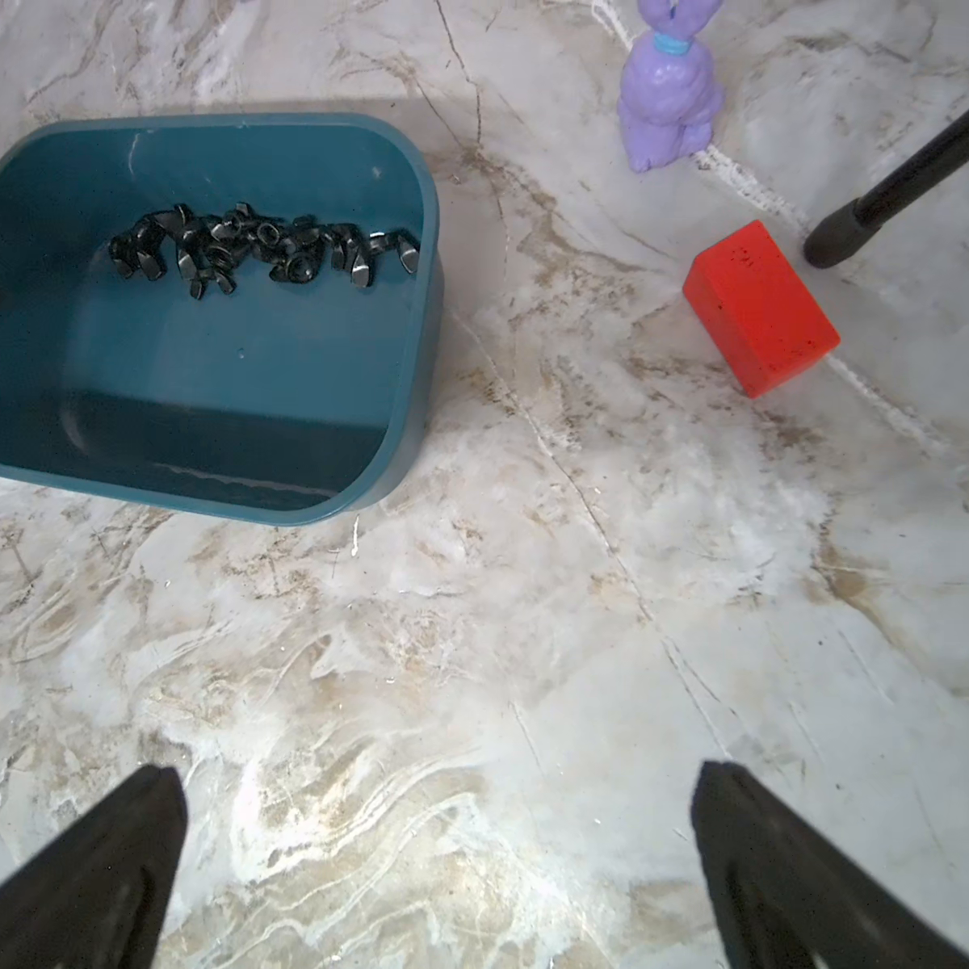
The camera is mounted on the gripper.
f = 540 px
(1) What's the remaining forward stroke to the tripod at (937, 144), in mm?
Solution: 147 millimeters
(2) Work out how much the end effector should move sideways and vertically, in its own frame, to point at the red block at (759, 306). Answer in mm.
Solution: right by 123 millimeters; up by 50 millimeters
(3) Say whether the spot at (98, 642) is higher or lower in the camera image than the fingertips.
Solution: higher
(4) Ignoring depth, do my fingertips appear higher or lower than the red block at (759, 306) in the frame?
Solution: lower
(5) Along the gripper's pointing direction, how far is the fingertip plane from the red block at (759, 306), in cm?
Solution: 15.7 centimeters
